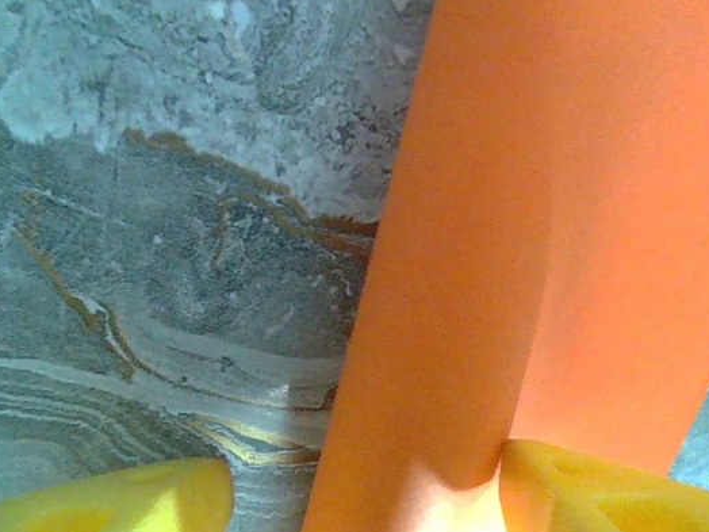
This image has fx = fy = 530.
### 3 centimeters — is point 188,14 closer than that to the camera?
no

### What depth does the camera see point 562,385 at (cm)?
9.5 centimeters

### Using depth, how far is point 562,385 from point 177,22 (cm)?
8.3 centimeters

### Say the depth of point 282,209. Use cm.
7.5 centimeters

